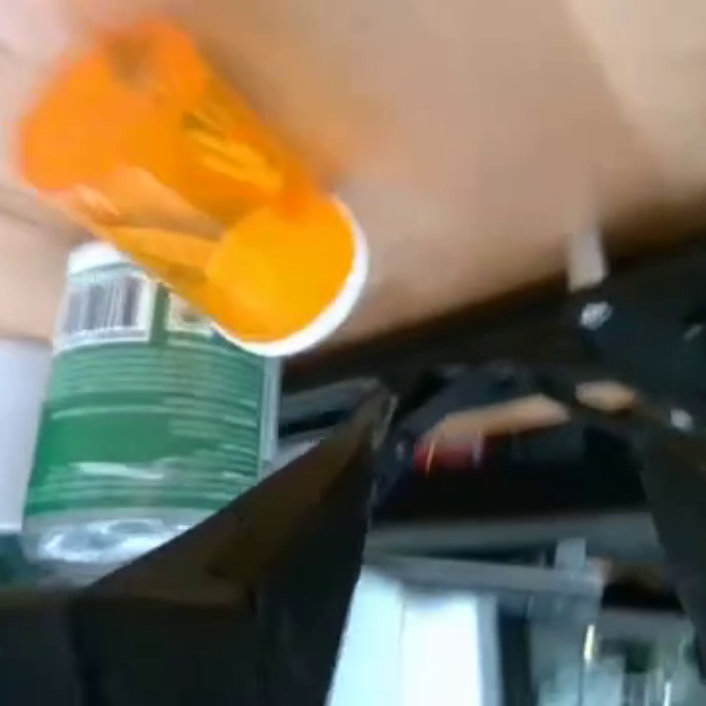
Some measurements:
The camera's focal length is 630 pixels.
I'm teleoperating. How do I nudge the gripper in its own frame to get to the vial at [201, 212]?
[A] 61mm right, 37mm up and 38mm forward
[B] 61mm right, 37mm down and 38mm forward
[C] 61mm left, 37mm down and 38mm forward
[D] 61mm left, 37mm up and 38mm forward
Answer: D
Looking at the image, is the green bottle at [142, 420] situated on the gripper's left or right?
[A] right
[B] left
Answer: B
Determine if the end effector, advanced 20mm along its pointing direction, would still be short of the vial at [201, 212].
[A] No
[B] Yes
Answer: B
